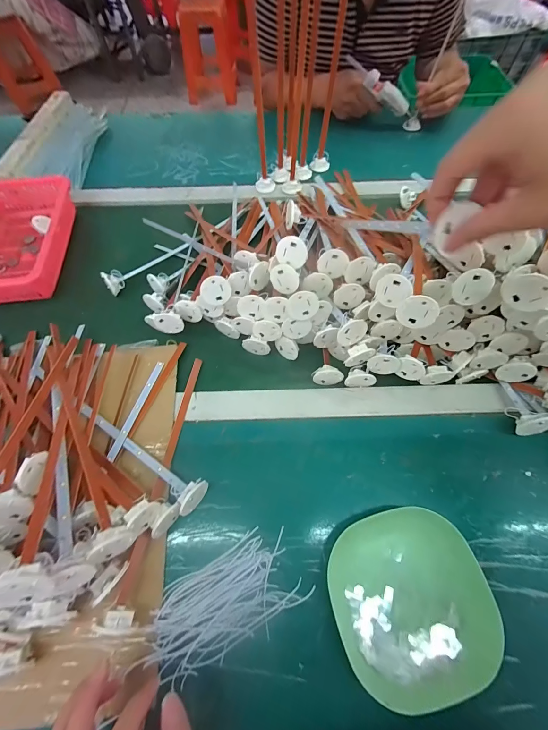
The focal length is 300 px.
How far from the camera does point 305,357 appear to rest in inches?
16.84

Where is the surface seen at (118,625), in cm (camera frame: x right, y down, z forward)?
(-14.0, 23.4, 27.1)

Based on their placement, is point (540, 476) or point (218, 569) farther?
point (540, 476)

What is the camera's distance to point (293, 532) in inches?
12.86

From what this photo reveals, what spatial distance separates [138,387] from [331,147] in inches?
30.62

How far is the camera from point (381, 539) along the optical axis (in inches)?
12.32

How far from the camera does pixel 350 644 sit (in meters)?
0.272

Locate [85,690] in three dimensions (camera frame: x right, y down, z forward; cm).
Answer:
(-13.5, 23.4, 21.7)

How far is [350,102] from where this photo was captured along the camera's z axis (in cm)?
68.8

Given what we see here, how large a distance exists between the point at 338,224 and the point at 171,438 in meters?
0.389

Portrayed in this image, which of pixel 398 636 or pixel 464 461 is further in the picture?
pixel 464 461

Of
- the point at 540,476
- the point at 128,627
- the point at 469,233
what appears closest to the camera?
the point at 469,233

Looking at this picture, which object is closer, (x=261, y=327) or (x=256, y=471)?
(x=256, y=471)

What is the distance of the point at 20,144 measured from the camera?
23.90 inches

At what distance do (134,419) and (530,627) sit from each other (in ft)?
1.526

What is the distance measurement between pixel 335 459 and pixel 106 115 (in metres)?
0.951

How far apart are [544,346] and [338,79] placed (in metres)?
0.744

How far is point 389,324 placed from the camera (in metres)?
0.373

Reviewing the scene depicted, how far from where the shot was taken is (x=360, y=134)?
2.469 ft

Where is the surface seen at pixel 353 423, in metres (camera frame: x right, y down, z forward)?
(0.099, 0.073, 0.377)

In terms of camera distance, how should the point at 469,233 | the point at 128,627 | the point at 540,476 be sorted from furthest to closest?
the point at 540,476 > the point at 128,627 > the point at 469,233

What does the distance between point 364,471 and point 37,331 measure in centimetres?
50.2

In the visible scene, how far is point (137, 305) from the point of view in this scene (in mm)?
495
